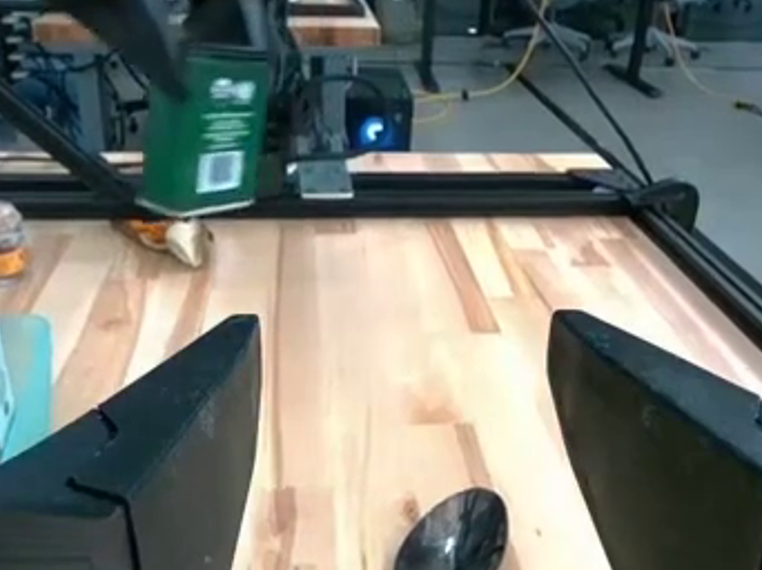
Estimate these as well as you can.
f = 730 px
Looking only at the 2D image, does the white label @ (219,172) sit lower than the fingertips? No.
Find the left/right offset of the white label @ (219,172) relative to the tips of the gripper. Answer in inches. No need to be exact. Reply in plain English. The off-center distance of the white label @ (219,172) from the gripper centerline is 3 in left.
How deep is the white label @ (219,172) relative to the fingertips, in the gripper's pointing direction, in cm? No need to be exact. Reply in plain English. The forward distance from the fingertips along the gripper's axis to the white label @ (219,172) is 25 cm.
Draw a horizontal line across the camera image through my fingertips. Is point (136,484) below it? Yes.
